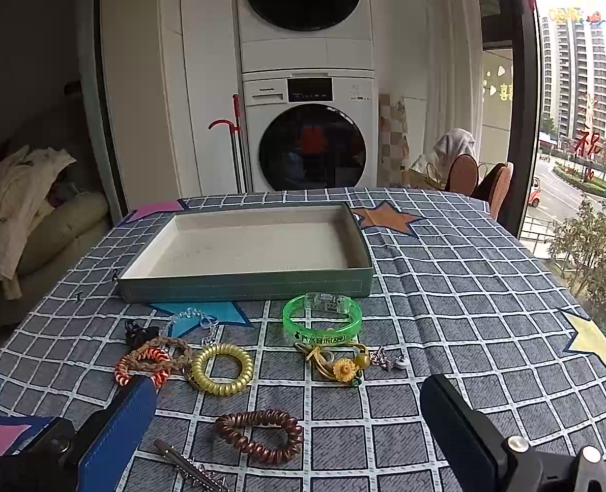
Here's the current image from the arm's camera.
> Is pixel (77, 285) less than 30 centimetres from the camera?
no
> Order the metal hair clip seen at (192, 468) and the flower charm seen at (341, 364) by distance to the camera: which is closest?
the metal hair clip
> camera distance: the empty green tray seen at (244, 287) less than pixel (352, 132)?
yes
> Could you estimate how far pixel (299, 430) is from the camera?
roughly 18.1 centimetres
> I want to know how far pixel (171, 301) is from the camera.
roughly 33.1 centimetres
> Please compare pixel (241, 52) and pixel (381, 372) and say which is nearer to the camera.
pixel (381, 372)
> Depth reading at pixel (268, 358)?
roughly 25.9 centimetres
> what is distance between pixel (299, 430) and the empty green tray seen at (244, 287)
roughly 17.3 centimetres
